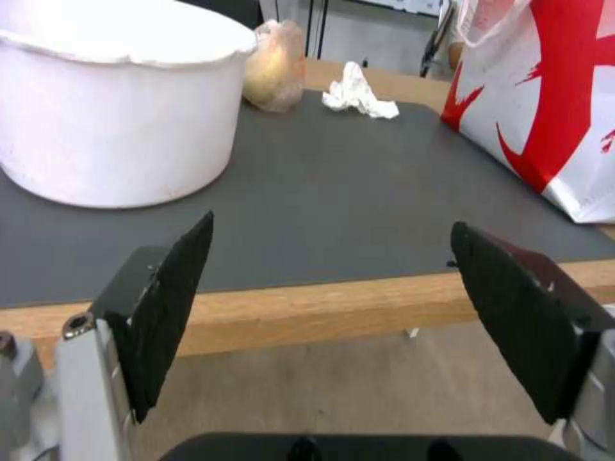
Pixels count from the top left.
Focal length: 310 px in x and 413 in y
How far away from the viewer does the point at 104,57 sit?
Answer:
16.5 cm
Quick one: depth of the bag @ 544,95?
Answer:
36.4 cm
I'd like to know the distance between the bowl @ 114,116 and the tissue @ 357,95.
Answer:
40.9 cm
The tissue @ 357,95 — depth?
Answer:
52.3 cm
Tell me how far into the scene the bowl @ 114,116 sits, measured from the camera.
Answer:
18.8 cm
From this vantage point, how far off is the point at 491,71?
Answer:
43.6 cm
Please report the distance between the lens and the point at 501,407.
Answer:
119.2 cm
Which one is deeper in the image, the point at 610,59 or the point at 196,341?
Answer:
the point at 610,59
